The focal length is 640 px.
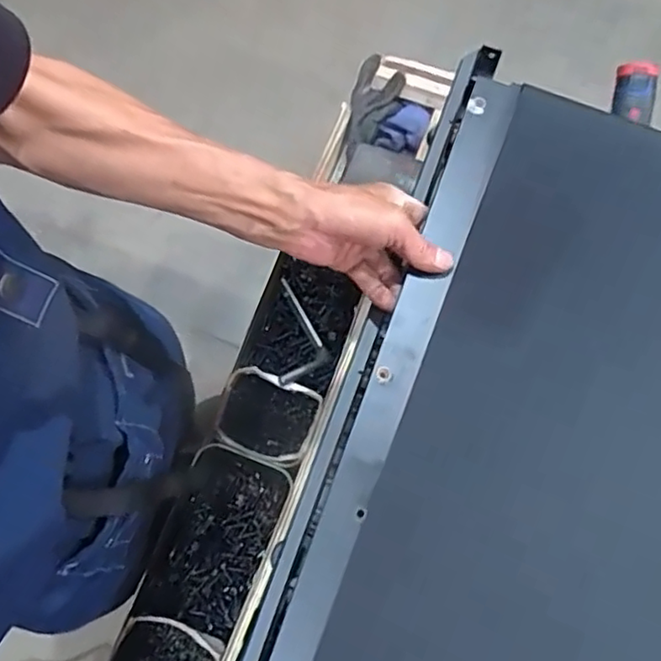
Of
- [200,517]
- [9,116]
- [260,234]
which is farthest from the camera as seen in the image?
[200,517]

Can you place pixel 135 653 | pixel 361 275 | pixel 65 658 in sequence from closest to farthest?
pixel 361 275 → pixel 135 653 → pixel 65 658

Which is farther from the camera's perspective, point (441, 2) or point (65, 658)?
point (441, 2)

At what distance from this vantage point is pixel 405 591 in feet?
1.737

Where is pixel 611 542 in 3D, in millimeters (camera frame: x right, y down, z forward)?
(227, 172, 512)

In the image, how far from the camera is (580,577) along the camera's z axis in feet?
1.674

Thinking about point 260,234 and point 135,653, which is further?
point 135,653

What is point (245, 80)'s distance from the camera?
175.9 cm

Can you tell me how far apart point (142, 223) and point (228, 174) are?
1.050m

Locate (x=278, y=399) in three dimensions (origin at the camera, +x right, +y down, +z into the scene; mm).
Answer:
(-67, 90, 814)

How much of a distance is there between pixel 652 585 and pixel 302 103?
1.496 metres

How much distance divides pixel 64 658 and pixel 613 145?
1.340m

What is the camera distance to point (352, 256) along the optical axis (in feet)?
1.746

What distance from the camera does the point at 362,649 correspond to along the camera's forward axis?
510 mm

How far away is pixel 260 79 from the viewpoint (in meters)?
1.737

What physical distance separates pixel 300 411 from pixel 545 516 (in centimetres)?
35.8

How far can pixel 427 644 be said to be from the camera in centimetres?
51.0

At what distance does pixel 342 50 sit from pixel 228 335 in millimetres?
760

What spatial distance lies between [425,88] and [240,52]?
3.154 ft

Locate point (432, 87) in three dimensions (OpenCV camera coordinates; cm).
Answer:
(14.7, -35.1, 93.5)

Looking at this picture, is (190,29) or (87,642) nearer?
(87,642)

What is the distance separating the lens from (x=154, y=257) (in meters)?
1.451

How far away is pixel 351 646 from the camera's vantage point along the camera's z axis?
1.675ft
